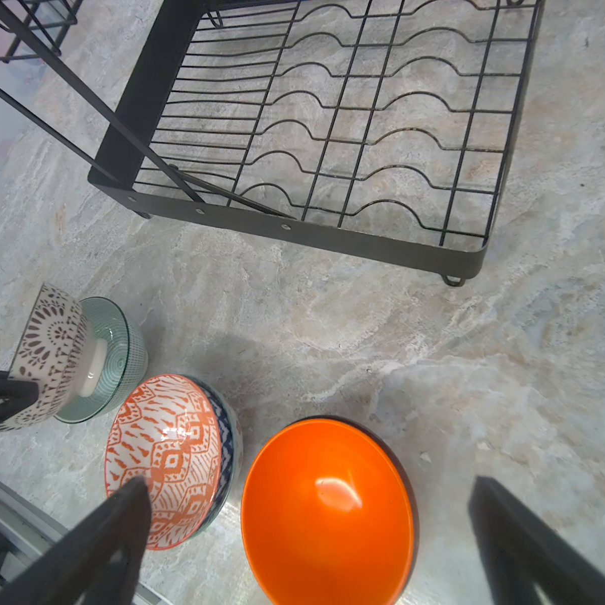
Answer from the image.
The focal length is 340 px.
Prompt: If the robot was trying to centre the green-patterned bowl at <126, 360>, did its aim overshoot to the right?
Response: yes

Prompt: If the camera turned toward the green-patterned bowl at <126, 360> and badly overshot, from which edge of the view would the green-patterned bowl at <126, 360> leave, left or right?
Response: right

